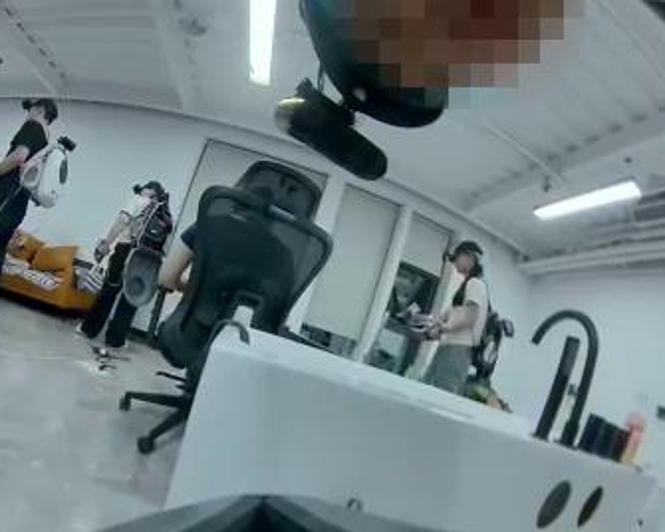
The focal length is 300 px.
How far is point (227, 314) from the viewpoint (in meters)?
0.994

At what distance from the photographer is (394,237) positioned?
3979 millimetres

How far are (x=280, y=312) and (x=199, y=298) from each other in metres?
0.323

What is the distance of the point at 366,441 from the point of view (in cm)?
31.4

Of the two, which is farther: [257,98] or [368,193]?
[368,193]

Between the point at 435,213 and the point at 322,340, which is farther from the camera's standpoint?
the point at 435,213

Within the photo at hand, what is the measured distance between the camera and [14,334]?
126.6 centimetres

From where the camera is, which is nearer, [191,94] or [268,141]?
[191,94]

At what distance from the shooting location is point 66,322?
6.930 feet

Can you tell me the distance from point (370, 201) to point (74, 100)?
163.36 inches

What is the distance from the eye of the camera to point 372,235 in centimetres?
393.2

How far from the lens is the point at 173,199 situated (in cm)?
322.0

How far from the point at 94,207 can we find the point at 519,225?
5318mm

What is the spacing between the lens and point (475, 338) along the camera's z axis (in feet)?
5.881

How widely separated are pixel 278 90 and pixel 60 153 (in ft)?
7.373

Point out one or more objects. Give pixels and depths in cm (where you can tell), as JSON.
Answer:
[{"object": "office chair", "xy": [257, 266], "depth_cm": 105.3}, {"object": "black faucet", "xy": [562, 374]}]

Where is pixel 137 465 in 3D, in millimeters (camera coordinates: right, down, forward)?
(-616, 633, 680)

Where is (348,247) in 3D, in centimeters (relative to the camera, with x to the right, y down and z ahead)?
(19.5, -23.2, 381.0)
